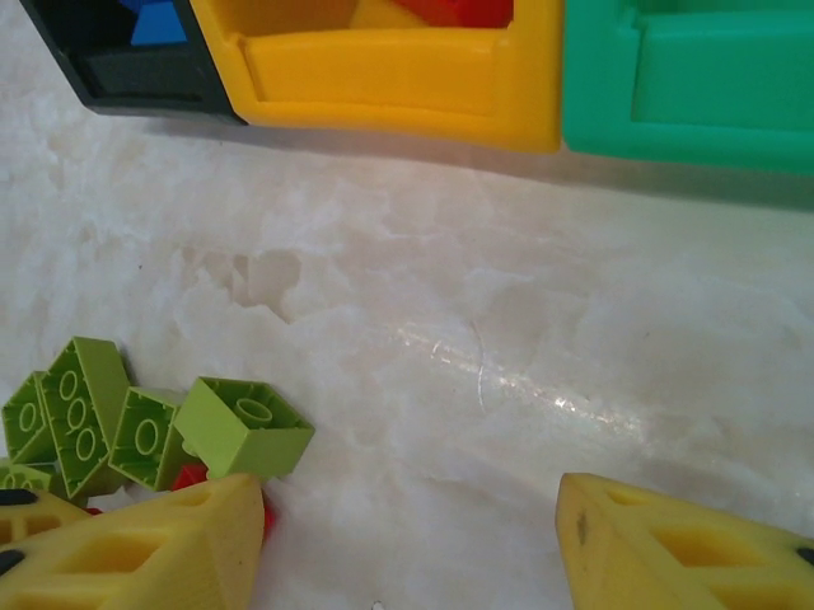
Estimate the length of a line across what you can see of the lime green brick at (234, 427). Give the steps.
Real size ≈ 4.5 cm
Endpoints: (175, 426), (313, 430)
Size in pixels = √((313 − 175)² + (430 − 426)²) = 138 px
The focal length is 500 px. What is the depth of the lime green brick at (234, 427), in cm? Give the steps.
Distance from the camera = focal length × real size / size in pixels = 500 × 4.5 / 138 = 16.3 cm
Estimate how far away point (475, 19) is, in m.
0.154
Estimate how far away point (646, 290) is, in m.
0.133
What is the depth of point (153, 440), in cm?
19.2
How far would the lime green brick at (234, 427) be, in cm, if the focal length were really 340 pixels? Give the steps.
Distance from the camera = focal length × real size / size in pixels = 340 × 4.5 / 138 = 11.1 cm
